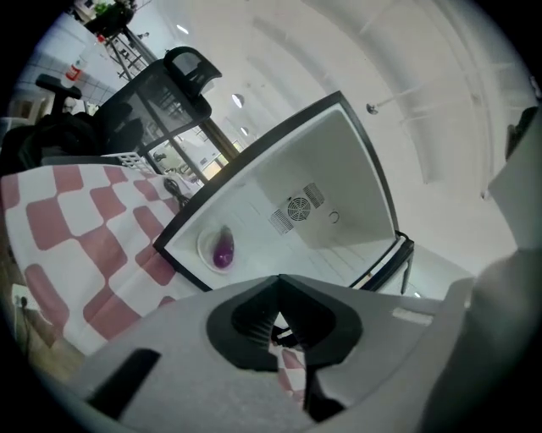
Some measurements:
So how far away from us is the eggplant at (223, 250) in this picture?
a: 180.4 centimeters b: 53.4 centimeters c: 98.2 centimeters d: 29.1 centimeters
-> d: 29.1 centimeters
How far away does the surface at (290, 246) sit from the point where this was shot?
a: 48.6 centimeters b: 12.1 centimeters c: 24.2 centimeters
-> a: 48.6 centimeters
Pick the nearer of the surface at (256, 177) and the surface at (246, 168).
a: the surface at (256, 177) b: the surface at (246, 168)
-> b: the surface at (246, 168)
